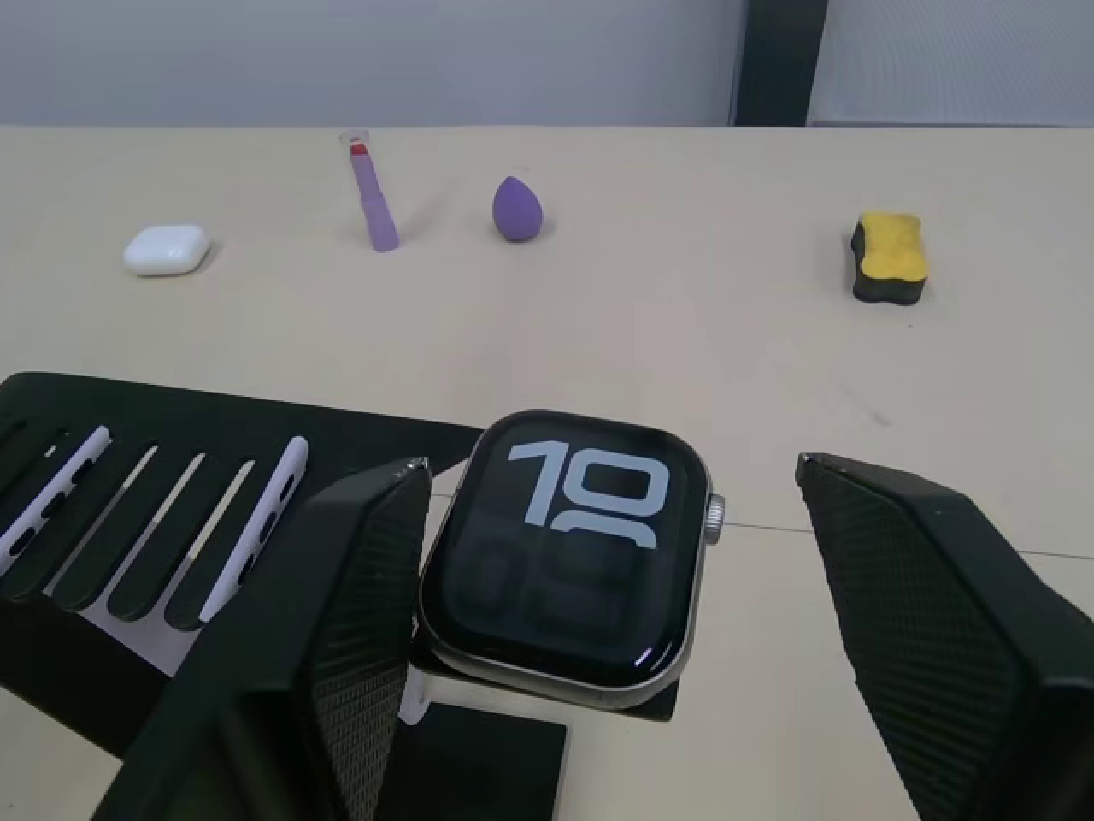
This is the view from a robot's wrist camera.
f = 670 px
How wide do my fingers need to spread to hold the watch? (Unit: centimetres) Leave out the unit.
3.7

Estimate the real-world distance between the white case and the watch. (Unit: centimetres) Leave out the unit.
50.0

Say which is nearer to the lens: the white case or the watch.
watch

length the white case please
(Unit: centimetres) Leave out the unit.
6.2

